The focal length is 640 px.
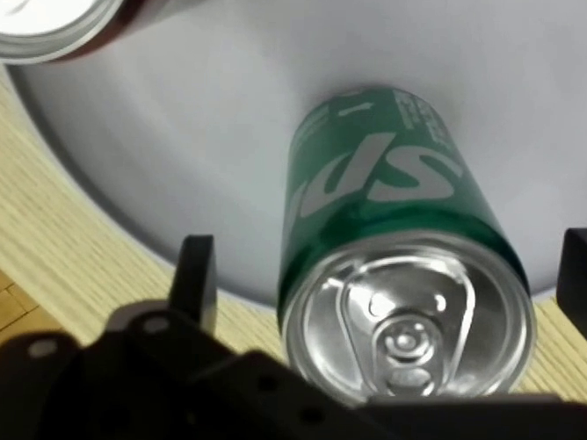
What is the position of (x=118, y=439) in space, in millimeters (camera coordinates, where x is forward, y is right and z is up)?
(111, -30, -38)

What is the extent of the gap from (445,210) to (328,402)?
0.205ft

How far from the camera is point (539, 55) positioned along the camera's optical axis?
217 mm

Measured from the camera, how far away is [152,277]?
26.3 centimetres

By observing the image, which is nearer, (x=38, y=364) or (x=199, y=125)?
(x=38, y=364)

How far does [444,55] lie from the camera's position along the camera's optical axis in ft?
0.714

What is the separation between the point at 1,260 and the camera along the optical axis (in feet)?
0.864

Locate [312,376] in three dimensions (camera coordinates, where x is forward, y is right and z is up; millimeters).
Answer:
(147, 4, -35)

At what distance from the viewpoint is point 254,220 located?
9.57 inches

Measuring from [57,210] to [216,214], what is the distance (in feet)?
0.216

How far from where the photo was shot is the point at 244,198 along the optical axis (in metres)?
0.241

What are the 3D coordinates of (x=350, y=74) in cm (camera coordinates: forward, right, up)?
(22.1, 2.0, 5.1)

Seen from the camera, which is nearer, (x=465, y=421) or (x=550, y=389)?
(x=465, y=421)

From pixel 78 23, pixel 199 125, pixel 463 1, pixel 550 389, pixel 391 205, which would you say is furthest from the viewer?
pixel 550 389

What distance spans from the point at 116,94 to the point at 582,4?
160 millimetres

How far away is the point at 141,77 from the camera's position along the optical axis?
8.83 inches

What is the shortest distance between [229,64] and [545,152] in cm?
11.6

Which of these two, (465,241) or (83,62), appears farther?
(83,62)

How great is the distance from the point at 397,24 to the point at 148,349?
15.1 cm

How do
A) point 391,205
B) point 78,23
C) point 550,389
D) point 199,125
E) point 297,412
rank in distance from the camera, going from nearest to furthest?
point 297,412 < point 78,23 < point 391,205 < point 199,125 < point 550,389

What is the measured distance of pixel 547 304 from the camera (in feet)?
0.851

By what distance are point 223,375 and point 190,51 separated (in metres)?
0.153

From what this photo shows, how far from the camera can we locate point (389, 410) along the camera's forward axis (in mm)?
94
